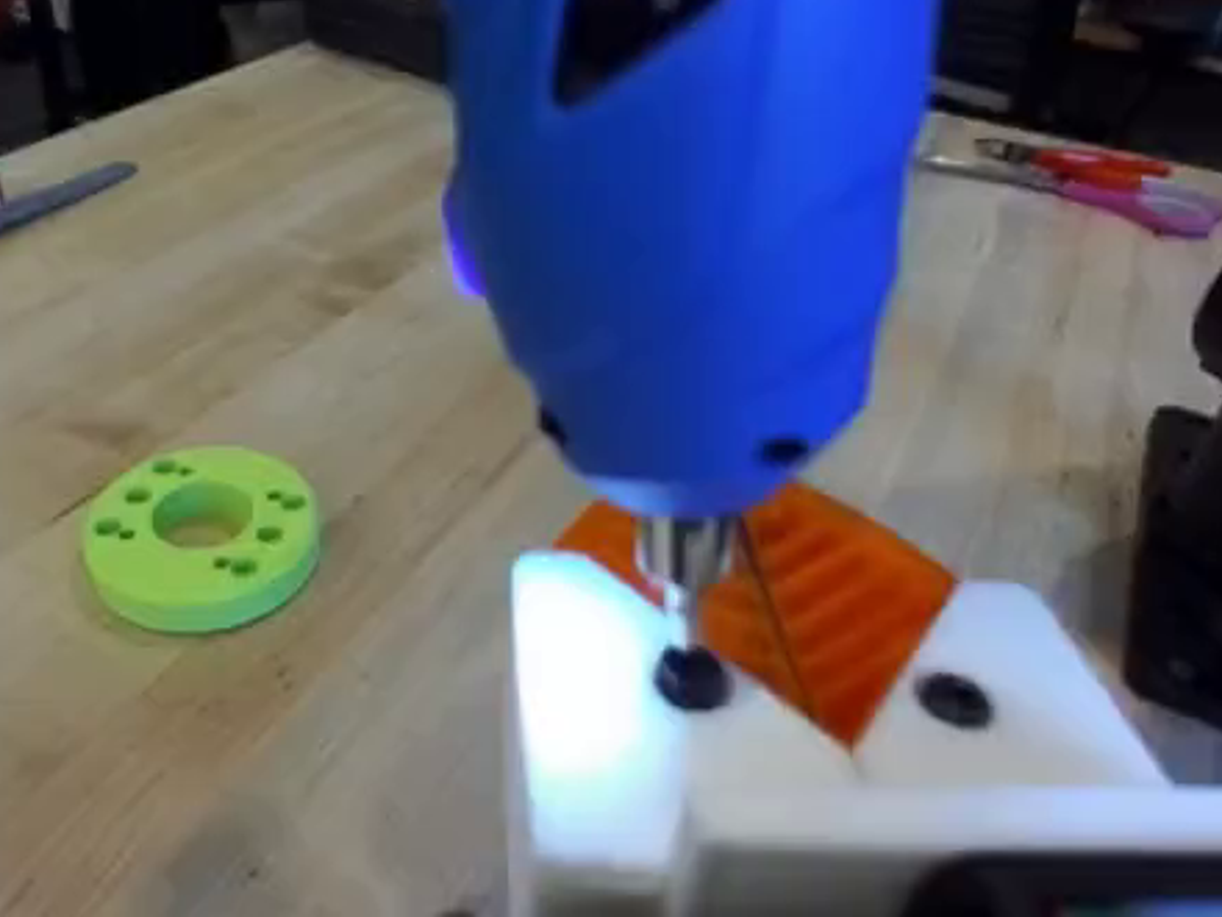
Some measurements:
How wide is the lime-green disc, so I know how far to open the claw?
About 86 mm, judging by the image.
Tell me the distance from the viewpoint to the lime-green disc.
I'd say 400 mm.
